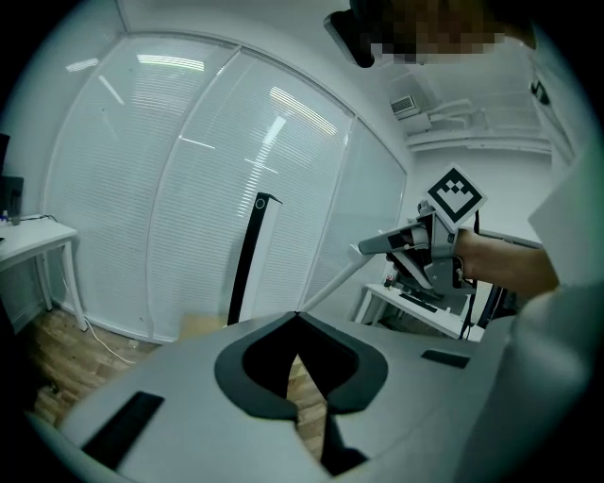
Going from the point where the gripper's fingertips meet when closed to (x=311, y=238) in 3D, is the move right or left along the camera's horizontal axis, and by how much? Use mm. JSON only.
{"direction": "right", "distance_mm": 91}

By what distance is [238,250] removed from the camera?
0.87m

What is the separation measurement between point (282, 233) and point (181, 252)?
26.07 inches

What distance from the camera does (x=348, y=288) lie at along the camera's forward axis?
145.6 cm

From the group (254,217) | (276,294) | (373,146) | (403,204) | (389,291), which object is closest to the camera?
(254,217)

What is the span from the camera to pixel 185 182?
645 millimetres

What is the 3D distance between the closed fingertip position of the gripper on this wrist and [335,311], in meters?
1.56

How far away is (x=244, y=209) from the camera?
84.1cm

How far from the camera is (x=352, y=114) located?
106.0cm

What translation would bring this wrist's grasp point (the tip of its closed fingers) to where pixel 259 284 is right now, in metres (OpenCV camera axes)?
(-0.220, 0.170, 0.606)

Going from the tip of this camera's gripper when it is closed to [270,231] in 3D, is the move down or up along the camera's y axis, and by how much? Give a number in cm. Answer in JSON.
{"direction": "up", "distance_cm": 10.4}

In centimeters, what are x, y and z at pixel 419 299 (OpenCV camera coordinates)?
(143.2, 68.6, 132.8)

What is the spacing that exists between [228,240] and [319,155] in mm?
909

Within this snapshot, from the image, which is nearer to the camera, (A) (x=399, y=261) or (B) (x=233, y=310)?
(A) (x=399, y=261)

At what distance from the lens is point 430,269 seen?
144mm

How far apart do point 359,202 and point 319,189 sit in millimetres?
477

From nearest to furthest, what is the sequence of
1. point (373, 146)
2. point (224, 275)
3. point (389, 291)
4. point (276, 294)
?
1. point (224, 275)
2. point (276, 294)
3. point (373, 146)
4. point (389, 291)

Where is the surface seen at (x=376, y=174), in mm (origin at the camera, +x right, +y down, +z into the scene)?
(825, -735, 1334)

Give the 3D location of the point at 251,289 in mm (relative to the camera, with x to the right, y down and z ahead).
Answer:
(-237, 233, 666)

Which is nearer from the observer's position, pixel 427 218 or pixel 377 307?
pixel 427 218

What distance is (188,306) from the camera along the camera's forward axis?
76.4 cm

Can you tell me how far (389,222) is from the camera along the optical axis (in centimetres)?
159.3

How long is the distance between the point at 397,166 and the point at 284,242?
1790 mm

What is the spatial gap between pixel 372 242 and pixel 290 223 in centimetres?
82.9

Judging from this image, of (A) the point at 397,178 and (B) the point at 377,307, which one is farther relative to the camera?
(B) the point at 377,307

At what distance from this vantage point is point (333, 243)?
1227 millimetres

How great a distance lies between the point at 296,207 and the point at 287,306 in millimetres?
811
